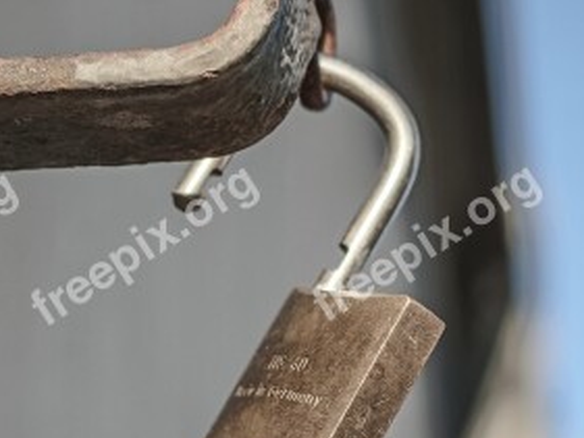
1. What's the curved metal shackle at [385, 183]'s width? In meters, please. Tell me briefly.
Roughly 0.030 meters.
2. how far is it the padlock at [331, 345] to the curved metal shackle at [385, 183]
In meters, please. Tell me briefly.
Close to 0.031 meters.
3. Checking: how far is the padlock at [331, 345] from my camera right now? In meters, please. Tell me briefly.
About 0.325 meters.
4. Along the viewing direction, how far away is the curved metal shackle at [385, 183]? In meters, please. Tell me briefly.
Maybe 0.337 meters.
